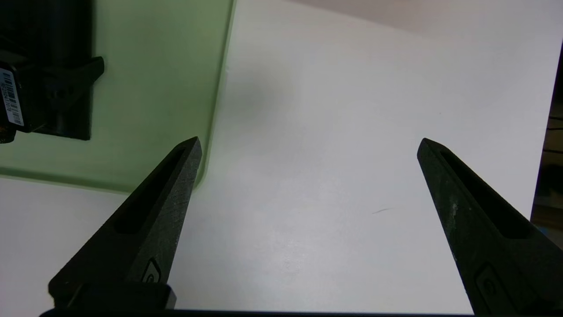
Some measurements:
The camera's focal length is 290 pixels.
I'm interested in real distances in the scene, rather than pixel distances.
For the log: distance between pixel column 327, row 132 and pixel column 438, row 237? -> Approximately 18.4 centimeters.
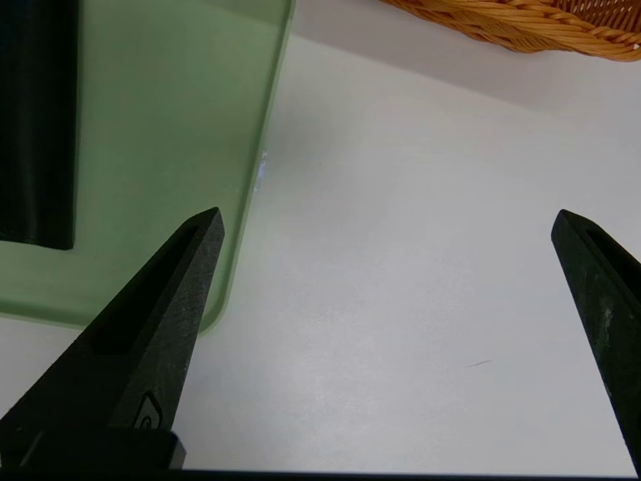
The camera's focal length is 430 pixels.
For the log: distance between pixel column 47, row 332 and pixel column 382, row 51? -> Approximately 29.9 centimeters.
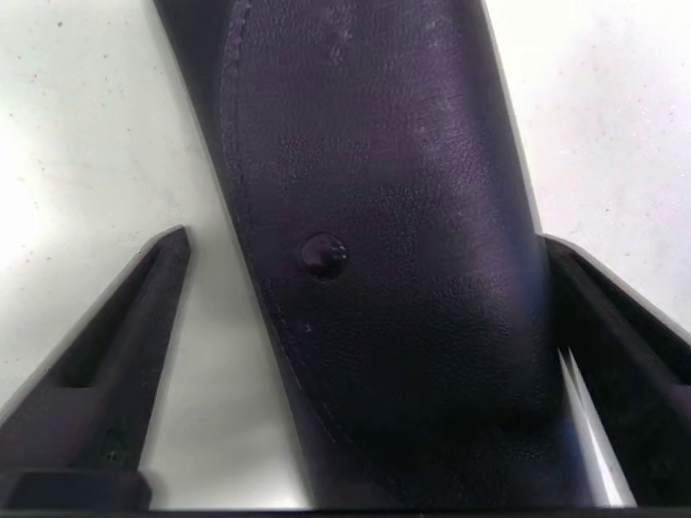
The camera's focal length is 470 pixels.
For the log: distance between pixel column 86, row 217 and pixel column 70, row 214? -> Approximately 0.4 centimeters.
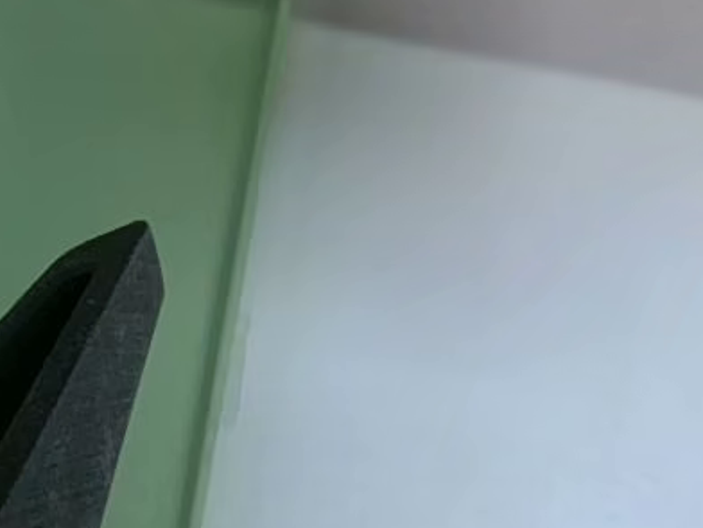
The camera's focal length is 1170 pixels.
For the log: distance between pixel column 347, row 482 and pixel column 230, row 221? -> Approximately 7.9 centimeters.
